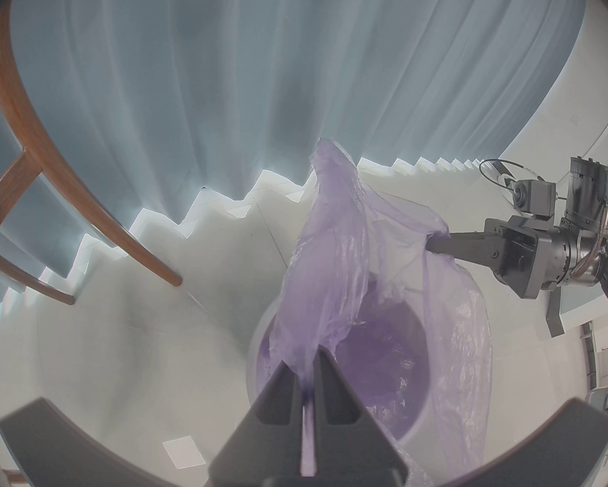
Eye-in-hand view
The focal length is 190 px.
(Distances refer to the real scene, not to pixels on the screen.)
straight-line distance the spot at pixel x=158, y=96 to the spot at pixel x=214, y=379: 553 mm.
camera-to-spot at pixel x=336, y=114 distance: 470 mm.
depth at the spot at pixel x=214, y=379: 320 mm.
the spot at pixel x=382, y=176 farther than the spot at pixel x=204, y=95 by: 468 mm.
deeper object, the spot at pixel x=198, y=99 vs the spot at pixel x=158, y=96: The spot at pixel x=198, y=99.
distance camera to the spot at pixel x=231, y=409: 294 mm.
the spot at pixel x=382, y=176 ↔ the spot at pixel x=336, y=114 distance: 379 mm.
the spot at pixel x=204, y=95 → the spot at pixel x=198, y=99 length: 17 mm.
